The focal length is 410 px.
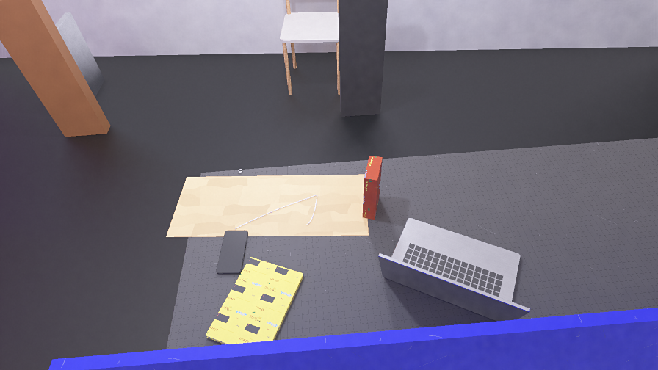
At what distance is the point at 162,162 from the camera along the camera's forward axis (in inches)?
106.03

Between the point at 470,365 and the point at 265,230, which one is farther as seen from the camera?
the point at 265,230

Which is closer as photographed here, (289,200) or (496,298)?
(496,298)

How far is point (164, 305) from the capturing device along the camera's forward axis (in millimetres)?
2001

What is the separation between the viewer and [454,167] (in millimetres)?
1410

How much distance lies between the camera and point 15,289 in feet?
6.85

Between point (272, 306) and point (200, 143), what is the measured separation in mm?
1984

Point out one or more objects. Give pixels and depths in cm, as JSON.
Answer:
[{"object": "box", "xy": [371, 186], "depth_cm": 115.9}, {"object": "book", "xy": [255, 304], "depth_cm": 107.5}, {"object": "laptop", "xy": [457, 266], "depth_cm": 113.1}, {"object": "phone", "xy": [232, 252], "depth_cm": 119.5}]

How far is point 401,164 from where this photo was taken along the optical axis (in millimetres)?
1426

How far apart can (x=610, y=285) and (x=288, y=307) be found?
2.830 ft

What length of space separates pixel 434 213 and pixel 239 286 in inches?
24.65

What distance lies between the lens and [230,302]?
3.549 ft

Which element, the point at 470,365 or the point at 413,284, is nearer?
the point at 470,365

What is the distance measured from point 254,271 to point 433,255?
50.9cm

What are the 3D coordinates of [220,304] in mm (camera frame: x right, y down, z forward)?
(-291, 321, 1094)

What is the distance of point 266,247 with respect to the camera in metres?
1.21

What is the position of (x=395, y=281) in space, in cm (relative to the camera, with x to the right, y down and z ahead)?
(18.1, 26.3, 110.8)

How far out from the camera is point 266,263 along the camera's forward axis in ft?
3.80
